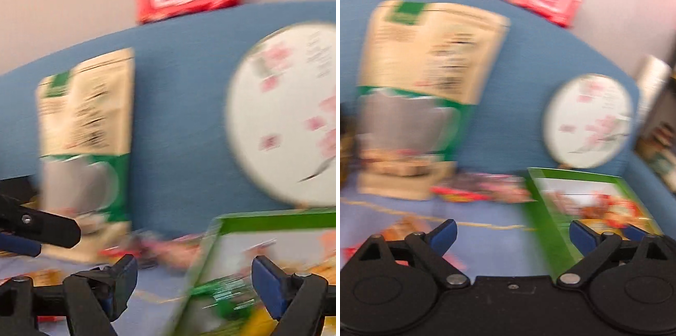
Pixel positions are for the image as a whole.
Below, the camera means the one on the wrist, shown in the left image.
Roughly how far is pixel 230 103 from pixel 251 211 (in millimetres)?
133

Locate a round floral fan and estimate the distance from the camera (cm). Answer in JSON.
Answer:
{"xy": [316, 115], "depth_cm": 29.4}

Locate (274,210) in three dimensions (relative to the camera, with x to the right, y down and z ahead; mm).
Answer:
(127, 50, 346)

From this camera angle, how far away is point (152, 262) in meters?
0.384

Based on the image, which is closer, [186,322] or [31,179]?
[186,322]

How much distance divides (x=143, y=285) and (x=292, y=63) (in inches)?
11.90

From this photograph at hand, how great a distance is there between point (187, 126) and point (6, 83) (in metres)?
0.460

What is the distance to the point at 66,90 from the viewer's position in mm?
446

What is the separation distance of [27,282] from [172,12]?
0.444m

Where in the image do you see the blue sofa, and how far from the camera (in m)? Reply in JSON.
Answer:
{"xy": [177, 115], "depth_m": 0.403}

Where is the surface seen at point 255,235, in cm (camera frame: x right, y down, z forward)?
(9.8, 7.5, 32.5)

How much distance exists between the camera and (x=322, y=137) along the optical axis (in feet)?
0.970

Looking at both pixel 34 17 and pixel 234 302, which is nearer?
pixel 234 302

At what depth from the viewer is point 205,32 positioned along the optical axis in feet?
1.302

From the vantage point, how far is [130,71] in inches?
15.61

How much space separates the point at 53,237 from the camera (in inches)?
6.99

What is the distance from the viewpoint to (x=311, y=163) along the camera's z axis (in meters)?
0.306

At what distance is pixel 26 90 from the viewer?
56.1cm

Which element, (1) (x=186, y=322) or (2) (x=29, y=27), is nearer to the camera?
(1) (x=186, y=322)
